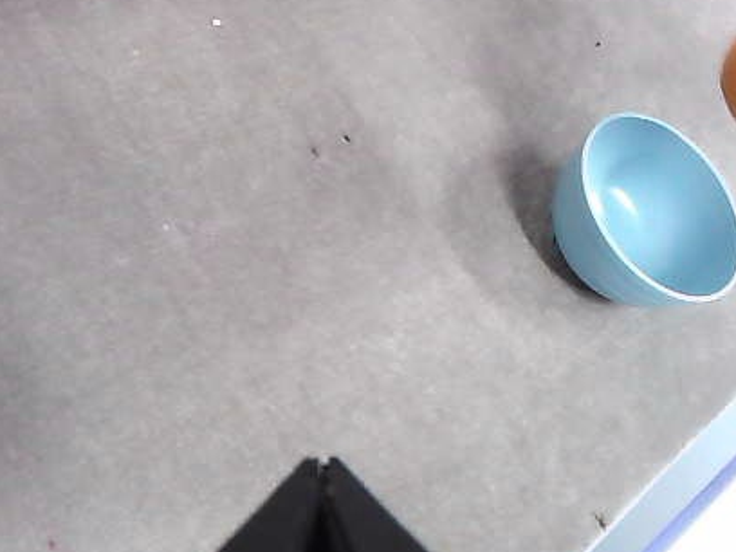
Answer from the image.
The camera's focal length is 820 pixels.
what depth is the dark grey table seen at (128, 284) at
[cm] ~36.5 cm.
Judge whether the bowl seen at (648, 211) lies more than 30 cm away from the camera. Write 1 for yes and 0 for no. 1
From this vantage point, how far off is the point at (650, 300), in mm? ~468 mm.
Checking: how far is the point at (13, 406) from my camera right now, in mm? ~321 mm.
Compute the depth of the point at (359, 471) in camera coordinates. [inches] ~15.1 in.
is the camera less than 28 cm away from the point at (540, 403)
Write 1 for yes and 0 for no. 0
